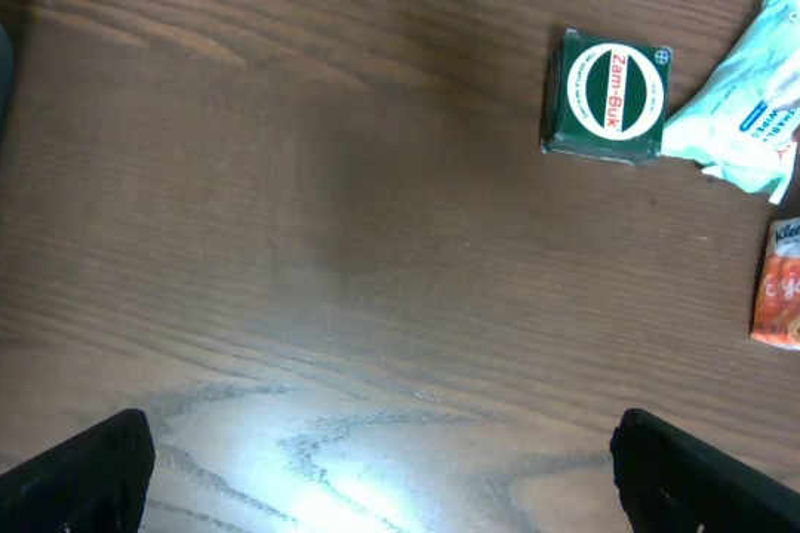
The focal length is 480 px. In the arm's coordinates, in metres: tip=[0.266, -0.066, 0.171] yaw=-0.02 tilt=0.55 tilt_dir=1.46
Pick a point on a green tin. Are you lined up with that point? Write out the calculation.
Green tin: pixel (606, 83)
Going straight down, the gripper lands at: (358, 354)
Gap right in the image: about 0.134 m
Gap up in the image: about 0.153 m
Image right, in the arm's axes = (cos(yaw), sin(yaw)) = (cos(-0.02), sin(-0.02)) = (1.000, -0.020)
Image up, in the arm's axes = (-sin(yaw), cos(yaw)) = (0.020, 1.000)
Move = gap right * image right + gap up * image up = 0.134 * (1.000, -0.020) + 0.153 * (0.020, 1.000) = (0.137, 0.150) m
Goal = tip + move = (0.266, -0.066) + (0.137, 0.150) = (0.403, 0.084) m
Length of the move = sqrt(0.137^2 + 0.150^2) = 0.203 m
Lined up (within 0.02 m)? 0.203 >= 0.02, so no
